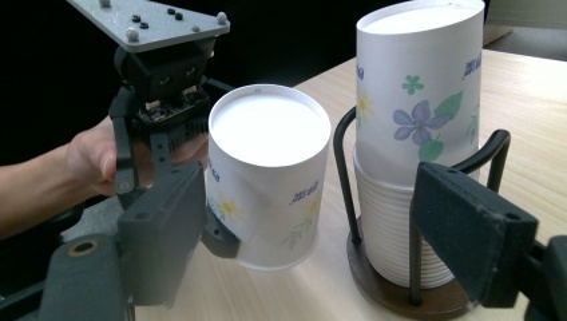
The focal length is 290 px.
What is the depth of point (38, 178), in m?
0.25
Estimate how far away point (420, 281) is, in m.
0.18
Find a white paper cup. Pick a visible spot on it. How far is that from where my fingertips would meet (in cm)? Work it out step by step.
Where the fingertips would meet: pixel (305, 177), depth: about 11.2 cm
White paper cup: pixel (268, 121), depth: about 12.9 cm
Forward = object depth - fingertip depth = 12.9 - 11.2 = 1.7 cm
Right of the fingertips: about -1.5 cm
Down from the fingertips: about -2.4 cm
Straight-line distance = sqrt(forward^2 + right^2 + down^2) = sqrt(1.7^2 + (-1.5)^2 + (-2.4)^2) = 3.3 cm
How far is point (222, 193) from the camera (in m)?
0.13
